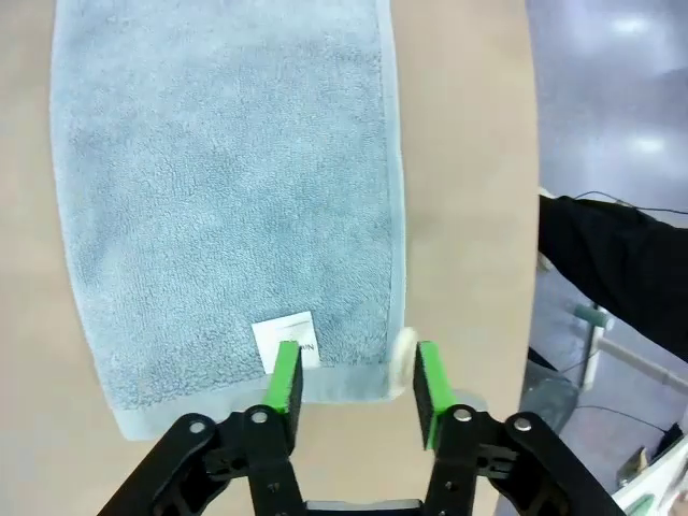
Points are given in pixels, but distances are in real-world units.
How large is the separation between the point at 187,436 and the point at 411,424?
0.188m

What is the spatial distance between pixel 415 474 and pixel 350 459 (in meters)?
0.057

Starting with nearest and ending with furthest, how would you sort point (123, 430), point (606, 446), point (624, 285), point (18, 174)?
point (18, 174), point (123, 430), point (624, 285), point (606, 446)

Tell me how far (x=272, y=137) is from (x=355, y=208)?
56mm

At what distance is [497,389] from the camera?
258 millimetres

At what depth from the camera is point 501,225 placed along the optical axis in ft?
0.749

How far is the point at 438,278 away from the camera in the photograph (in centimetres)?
22.4

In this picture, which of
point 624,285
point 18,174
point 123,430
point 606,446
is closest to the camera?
point 18,174

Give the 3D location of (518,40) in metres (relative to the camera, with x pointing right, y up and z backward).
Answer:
(0.111, 0.144, -0.204)

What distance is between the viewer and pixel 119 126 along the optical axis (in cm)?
16.2

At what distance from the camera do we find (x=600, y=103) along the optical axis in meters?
1.246

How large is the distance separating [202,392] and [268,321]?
0.189ft

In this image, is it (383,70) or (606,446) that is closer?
(383,70)

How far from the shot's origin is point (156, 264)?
181 millimetres

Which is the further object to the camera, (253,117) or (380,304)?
(380,304)

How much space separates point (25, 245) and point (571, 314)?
67.65 inches

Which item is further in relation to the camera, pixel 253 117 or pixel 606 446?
pixel 606 446

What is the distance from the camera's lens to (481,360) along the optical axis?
0.247 meters

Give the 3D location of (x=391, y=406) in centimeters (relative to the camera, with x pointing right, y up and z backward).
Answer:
(2.9, -9.1, -23.6)

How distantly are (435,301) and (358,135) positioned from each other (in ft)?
0.346

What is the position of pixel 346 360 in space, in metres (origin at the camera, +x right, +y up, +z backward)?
(0.000, -0.055, -0.218)

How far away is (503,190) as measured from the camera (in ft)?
0.733

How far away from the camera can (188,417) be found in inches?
3.73
